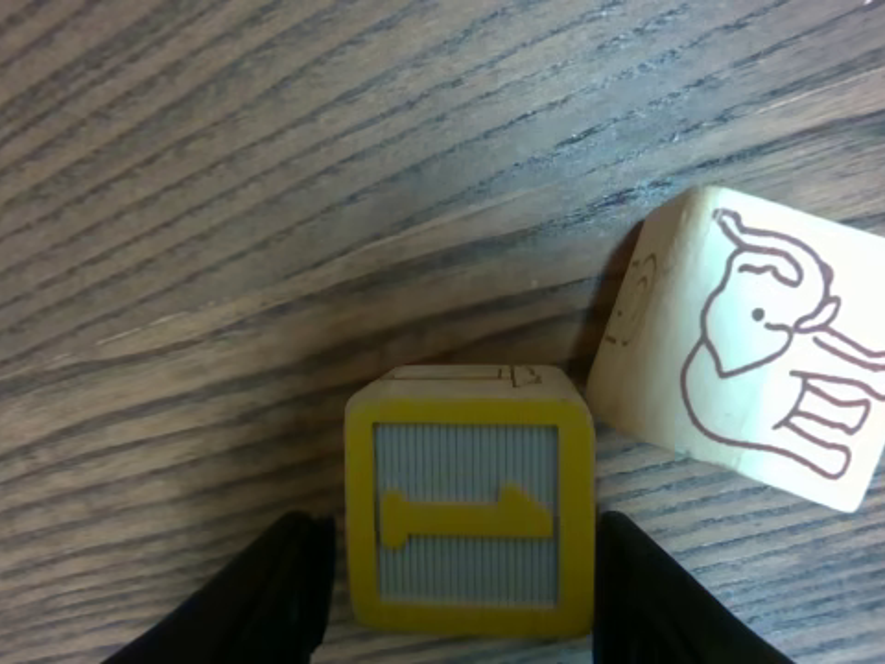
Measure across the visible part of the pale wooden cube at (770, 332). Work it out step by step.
Real span ≈ 2.9 cm
Opposite edges: (724, 465), (811, 216)
Span in the image = √((811 − 724)² + (465 − 216)²) = 264 px
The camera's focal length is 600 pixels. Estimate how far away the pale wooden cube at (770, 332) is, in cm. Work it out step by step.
Depth = focal length × real span ÷ span in the image = 600 × 2.9 ÷ 264 = 6.6 cm
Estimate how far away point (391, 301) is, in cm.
10.2
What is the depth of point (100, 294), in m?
0.11
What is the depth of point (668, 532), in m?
0.10
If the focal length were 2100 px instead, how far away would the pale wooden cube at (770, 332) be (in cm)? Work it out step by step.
Depth = focal length × real span ÷ span in the image = 2100 × 2.9 ÷ 264 = 23.1 cm
